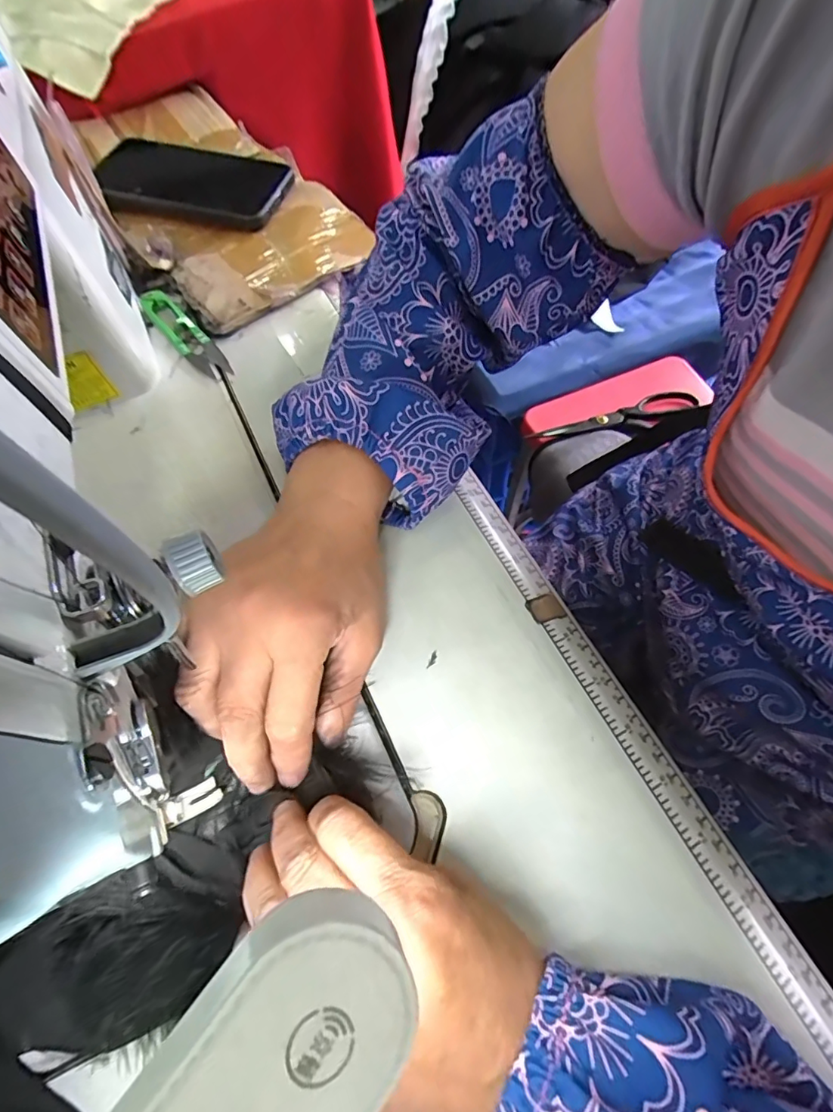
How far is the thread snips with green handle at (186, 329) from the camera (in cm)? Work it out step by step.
Edge pixels: (142, 294), (226, 380)
Real span ≈ 8.6 cm
Span in pixels = √((226 − 142)² + (380 − 294)²) = 120 px
Focal length ≈ 510 px
Distance from the camera = focal length × real span ÷ span in pixels = 510 × 8.6 ÷ 120 = 36.5 cm
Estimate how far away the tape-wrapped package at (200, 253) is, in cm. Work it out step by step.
Edge pixels: (132, 108), (301, 296)
Real span ≈ 22.2 cm
Span in pixels = √((301 − 132)² + (296 − 108)²) = 253 px
Distance from the camera = focal length × real span ÷ span in pixels = 510 × 22.2 ÷ 253 = 44.8 cm
